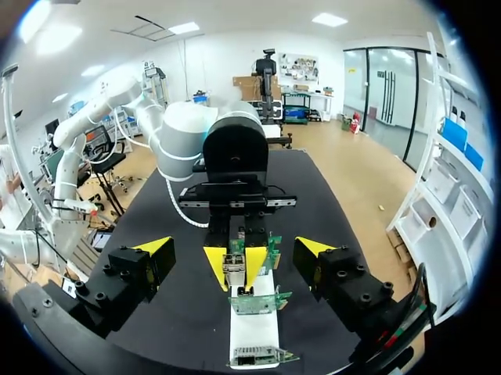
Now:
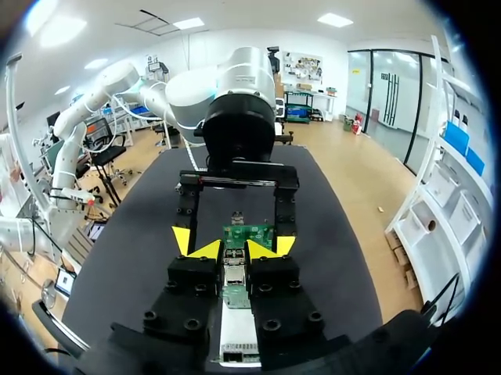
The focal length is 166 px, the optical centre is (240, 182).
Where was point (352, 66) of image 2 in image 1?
[348, 65]
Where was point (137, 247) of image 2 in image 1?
hidden
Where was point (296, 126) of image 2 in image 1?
[294, 128]
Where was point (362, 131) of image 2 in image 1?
[361, 130]
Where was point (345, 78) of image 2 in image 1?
[342, 77]
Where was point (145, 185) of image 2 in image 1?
[147, 195]
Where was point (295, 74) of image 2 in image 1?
[292, 75]
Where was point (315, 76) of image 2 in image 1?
[312, 77]
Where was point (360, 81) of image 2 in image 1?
[357, 80]
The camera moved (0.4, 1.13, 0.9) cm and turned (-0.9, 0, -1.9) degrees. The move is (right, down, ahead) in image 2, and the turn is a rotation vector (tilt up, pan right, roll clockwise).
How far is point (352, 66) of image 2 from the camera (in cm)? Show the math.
Same point in image 1: (348, 65)
Lens distortion: too large to triangulate
Depth ≈ 266.6 cm
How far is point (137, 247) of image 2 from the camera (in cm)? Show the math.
Same point in image 1: hidden, so can't triangulate
Depth ≈ 31.5 cm
